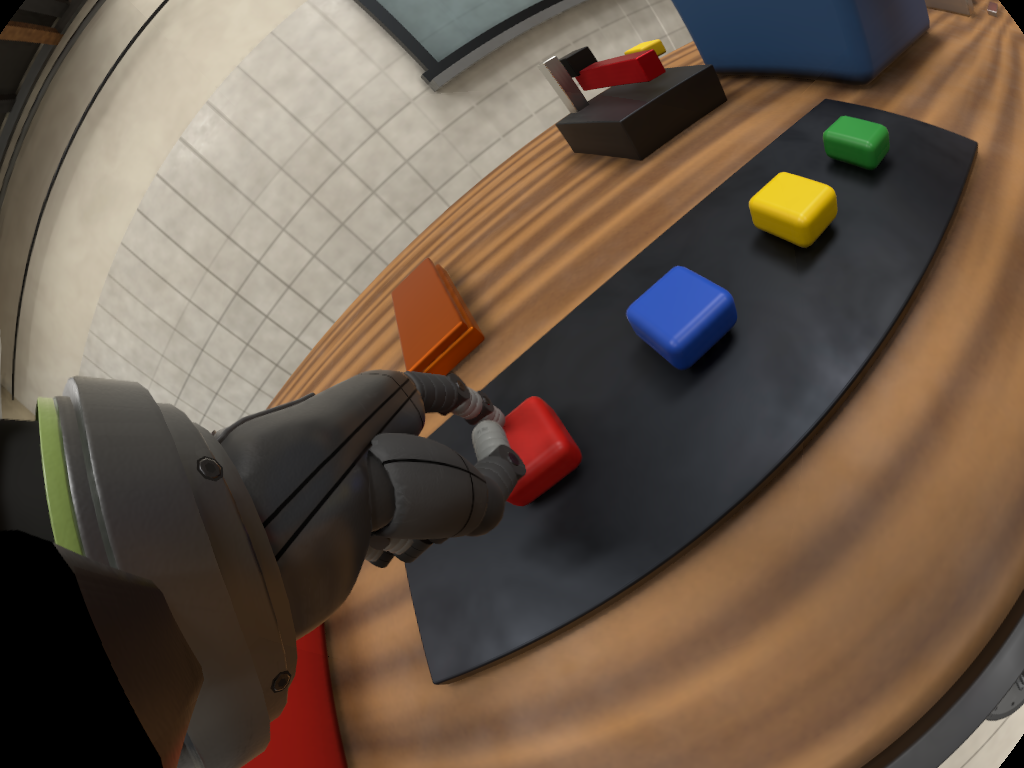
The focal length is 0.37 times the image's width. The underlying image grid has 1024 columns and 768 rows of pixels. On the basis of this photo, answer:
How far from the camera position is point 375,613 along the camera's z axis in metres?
0.21

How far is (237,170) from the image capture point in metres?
1.69

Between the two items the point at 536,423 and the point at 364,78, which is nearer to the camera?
the point at 536,423

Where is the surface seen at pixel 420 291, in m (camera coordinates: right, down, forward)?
(-0.094, -0.096, 0.370)

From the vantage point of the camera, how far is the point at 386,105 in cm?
182.8

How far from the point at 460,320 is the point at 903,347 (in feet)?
0.95

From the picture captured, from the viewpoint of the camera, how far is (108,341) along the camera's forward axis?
5.836 feet

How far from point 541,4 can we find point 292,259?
2475mm

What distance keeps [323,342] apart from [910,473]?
77.5 cm

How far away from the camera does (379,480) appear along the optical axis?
0.235 ft

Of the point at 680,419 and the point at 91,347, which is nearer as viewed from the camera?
the point at 680,419

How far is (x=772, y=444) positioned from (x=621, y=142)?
33.8cm

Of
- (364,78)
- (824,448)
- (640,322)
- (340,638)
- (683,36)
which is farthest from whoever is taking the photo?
(683,36)

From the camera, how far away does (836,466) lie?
0.353 feet

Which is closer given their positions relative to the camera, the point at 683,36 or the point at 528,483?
the point at 528,483

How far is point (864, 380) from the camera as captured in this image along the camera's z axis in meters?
0.11

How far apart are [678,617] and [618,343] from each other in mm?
141

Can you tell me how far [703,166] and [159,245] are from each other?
3.13 m

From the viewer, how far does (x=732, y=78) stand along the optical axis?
0.32 metres

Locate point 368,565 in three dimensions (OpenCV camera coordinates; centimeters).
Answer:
(-10.6, 13.5, 24.1)

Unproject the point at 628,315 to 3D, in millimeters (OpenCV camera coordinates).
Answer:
(57, -33, 174)

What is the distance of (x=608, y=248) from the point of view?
0.27 m

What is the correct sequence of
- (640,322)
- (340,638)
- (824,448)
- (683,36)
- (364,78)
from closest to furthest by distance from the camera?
(824,448) → (640,322) → (340,638) → (364,78) → (683,36)
